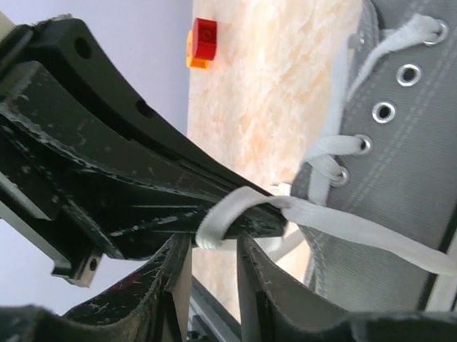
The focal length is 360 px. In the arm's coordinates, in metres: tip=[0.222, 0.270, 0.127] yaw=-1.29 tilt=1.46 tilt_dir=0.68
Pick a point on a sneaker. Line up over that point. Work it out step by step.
Sneaker: at (450, 86)
Going straight down, the gripper lands at: (327, 246)
Error right in the picture: about 0.058 m
Error up in the picture: about 0.054 m
Picture right, in the arm's axes = (cos(yaw), sin(yaw)) = (cos(-1.29), sin(-1.29)) = (0.277, -0.961)
Picture up, in the arm's axes = (-sin(yaw), cos(yaw)) = (0.961, 0.277)
Move = error right * picture right + error up * picture up = 0.058 * (0.277, -0.961) + 0.054 * (0.961, 0.277) = (0.068, -0.041) m
Target = tip + move = (0.222, 0.270) + (0.068, -0.041) = (0.290, 0.229) m
Distance to move = sqrt(0.068^2 + (-0.041)^2) = 0.079 m
Lined up before moving (within 0.02 m)? 0.079 >= 0.02, so no
